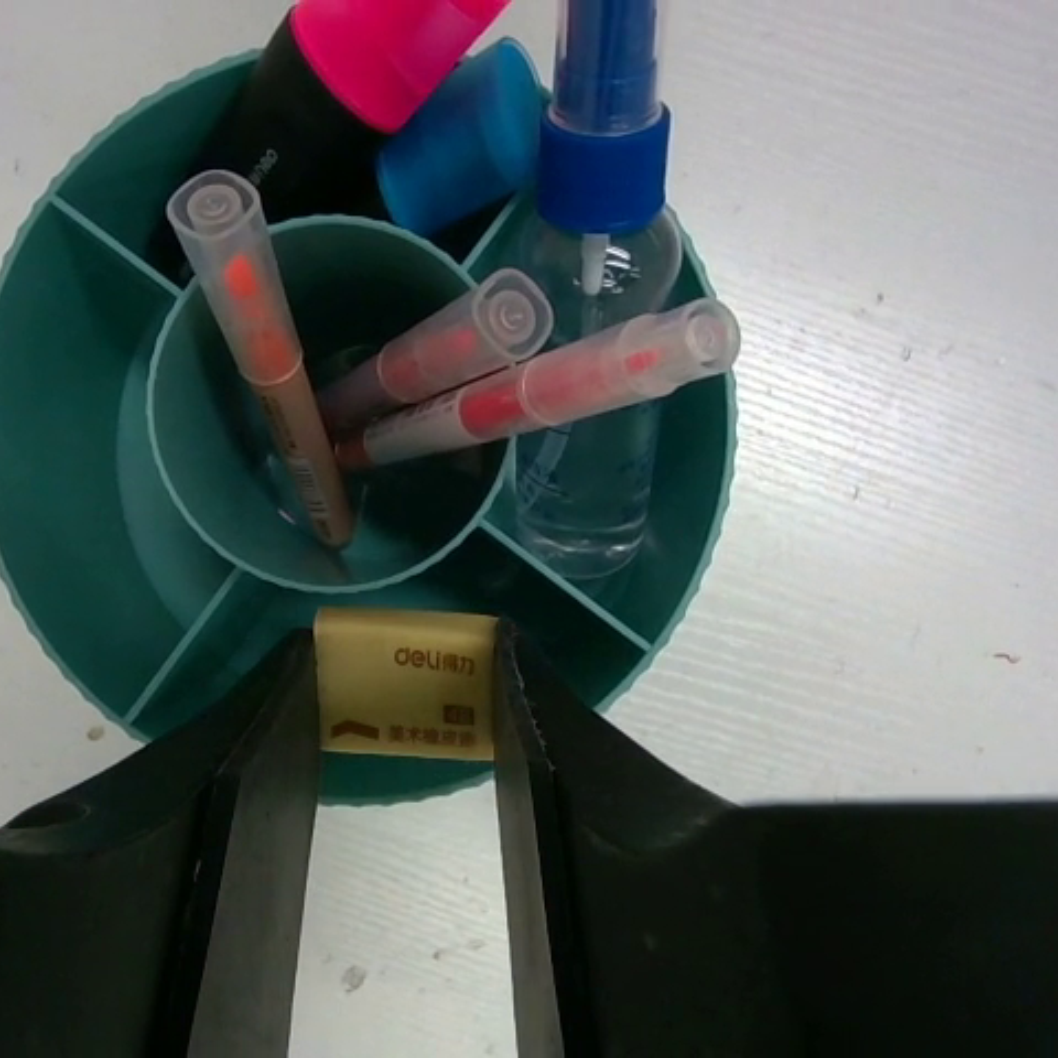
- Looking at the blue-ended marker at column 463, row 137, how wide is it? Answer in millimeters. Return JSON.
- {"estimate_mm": 22}
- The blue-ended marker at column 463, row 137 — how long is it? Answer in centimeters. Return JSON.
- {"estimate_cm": 3.5}
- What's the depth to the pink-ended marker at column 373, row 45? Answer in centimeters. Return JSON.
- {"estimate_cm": 14.8}
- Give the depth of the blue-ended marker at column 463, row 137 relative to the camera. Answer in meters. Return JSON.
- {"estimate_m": 0.159}
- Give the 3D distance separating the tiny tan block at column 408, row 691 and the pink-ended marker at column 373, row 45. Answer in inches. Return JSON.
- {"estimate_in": 4.3}
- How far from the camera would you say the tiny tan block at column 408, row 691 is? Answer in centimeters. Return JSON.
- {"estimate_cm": 14.4}
